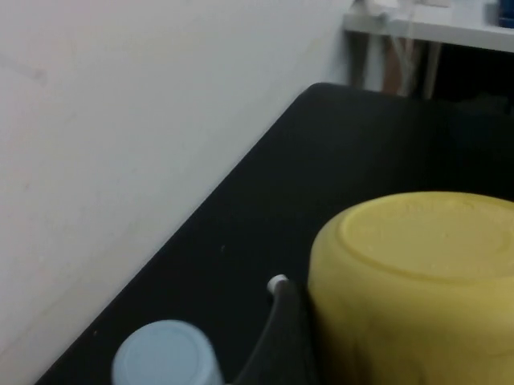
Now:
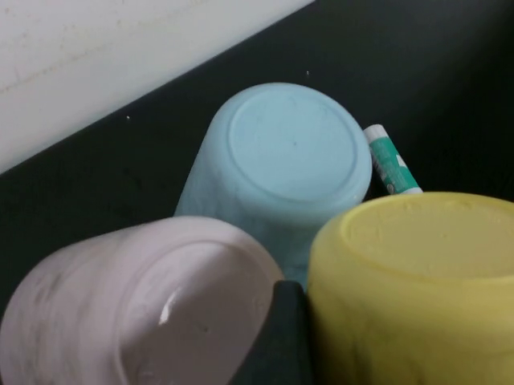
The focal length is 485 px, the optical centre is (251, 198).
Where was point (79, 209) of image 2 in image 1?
out of view
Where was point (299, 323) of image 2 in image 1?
on the gripper
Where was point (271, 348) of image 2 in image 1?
on the gripper
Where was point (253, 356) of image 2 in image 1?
on the gripper
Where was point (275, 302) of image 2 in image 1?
on the gripper
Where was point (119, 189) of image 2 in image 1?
out of view
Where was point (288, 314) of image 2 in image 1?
on the gripper
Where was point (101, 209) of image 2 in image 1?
out of view
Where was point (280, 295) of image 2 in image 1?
on the gripper
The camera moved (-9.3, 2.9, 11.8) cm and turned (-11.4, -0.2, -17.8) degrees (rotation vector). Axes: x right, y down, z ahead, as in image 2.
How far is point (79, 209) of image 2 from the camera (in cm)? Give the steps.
Same point in image 1: out of view, so can't triangulate
Depth ≈ 30.5 cm
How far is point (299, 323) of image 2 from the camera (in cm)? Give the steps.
Same point in image 1: it moves with the camera, so can't triangulate
Depth ≈ 9.3 cm
